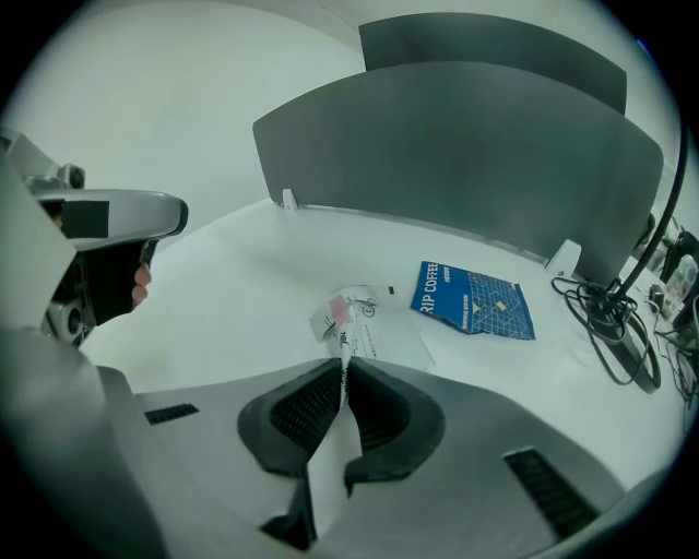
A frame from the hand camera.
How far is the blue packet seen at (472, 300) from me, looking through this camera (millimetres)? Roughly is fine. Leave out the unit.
132

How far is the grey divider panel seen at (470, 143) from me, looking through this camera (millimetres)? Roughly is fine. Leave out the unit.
149

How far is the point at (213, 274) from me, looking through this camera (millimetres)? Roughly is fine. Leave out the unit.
225

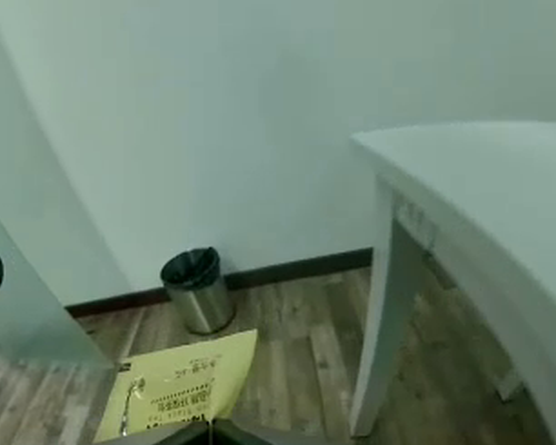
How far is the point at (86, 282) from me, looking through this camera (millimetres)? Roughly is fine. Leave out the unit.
1155

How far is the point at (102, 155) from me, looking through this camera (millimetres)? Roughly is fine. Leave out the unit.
926

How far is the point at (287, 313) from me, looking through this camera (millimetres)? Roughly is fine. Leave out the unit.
1091

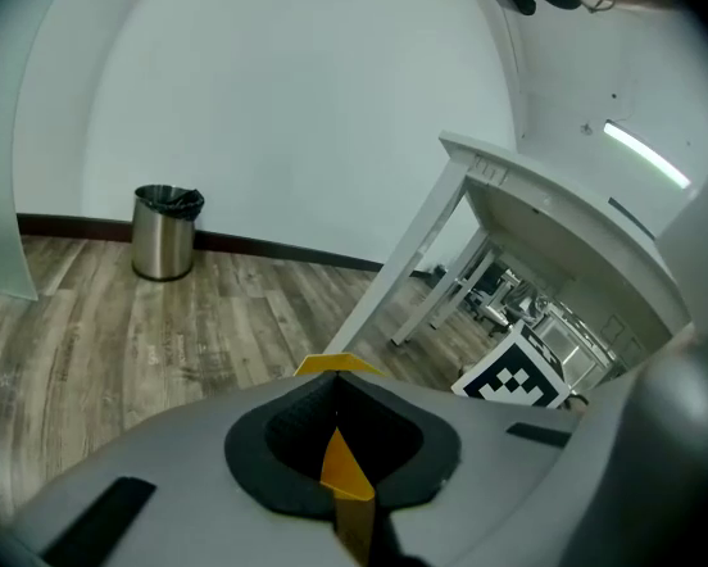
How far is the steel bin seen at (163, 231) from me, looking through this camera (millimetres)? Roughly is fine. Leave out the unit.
425

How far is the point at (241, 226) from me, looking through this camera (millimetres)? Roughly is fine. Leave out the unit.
830

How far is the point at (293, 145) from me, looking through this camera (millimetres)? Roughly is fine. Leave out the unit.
731

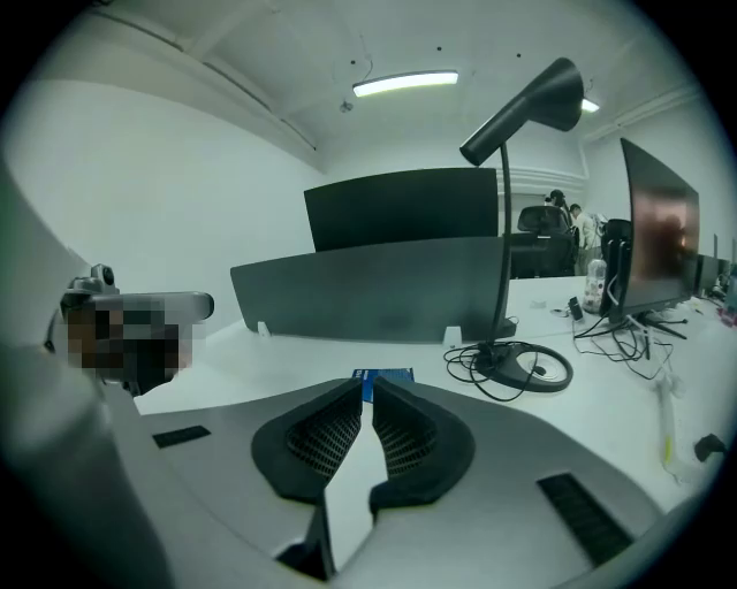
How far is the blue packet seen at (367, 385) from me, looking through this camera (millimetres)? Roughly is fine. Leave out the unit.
300

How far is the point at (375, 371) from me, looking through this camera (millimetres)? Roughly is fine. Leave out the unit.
339

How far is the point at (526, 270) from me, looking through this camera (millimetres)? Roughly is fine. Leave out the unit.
1017

